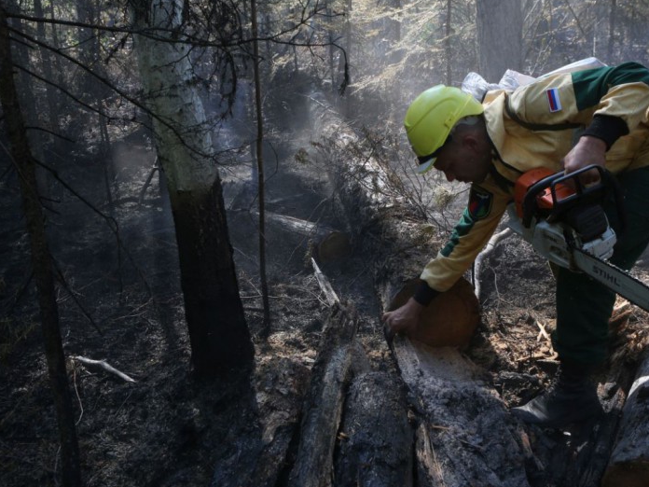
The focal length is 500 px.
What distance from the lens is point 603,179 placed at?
84.0 inches

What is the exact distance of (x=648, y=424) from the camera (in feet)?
8.01

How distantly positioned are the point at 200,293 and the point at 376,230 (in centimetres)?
190

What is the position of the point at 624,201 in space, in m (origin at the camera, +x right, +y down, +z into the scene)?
(1.47, -0.21, 2.35)

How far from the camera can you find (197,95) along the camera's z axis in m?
3.47

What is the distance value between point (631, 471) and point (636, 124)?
163 centimetres

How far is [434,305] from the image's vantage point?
11.0 feet

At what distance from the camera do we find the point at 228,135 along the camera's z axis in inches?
496

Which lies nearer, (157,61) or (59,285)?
(157,61)

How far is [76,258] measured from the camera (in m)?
6.83

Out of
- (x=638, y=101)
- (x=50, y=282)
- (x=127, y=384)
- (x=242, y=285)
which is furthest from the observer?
(x=242, y=285)

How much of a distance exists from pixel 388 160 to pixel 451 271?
13.7ft

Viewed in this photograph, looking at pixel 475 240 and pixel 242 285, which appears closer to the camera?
pixel 475 240

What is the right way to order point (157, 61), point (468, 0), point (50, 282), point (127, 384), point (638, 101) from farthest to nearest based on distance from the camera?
point (468, 0) → point (127, 384) → point (157, 61) → point (50, 282) → point (638, 101)

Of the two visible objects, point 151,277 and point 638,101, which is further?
point 151,277

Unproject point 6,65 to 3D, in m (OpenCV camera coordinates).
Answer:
(-1.35, -0.76, 2.19)

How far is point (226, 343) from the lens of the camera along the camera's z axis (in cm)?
399

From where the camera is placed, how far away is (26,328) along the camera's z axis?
467 centimetres

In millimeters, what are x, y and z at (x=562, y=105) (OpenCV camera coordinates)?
(1174, -677, 2366)

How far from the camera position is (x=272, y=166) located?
10791mm

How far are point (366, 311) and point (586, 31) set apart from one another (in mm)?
15192

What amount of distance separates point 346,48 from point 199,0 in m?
11.5

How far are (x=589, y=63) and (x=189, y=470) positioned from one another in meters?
3.36
